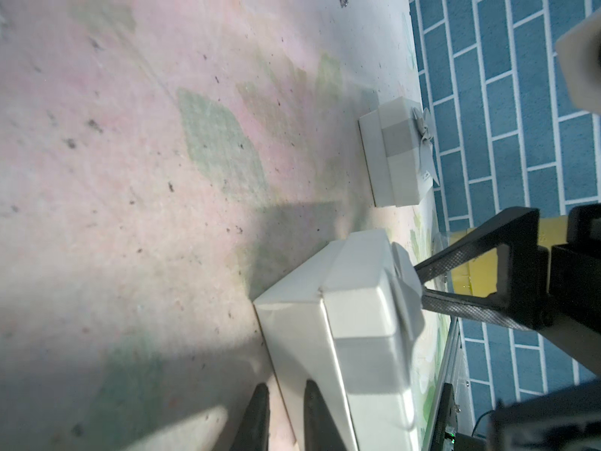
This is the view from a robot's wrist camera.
Given 0.04 m, is the spot at (571, 79) nearer the camera than that?
no
Given 0.079 m, is the spot at (219, 60) nearer the camera than that?
no
Given 0.4 m, is the grey bow at (425, 131) nearer the camera than that?
yes
Given 1.1 m, is the spot at (457, 347) nearer the camera than that?
yes
Given 0.04 m, is the spot at (92, 113) nearer the camera than that?
no
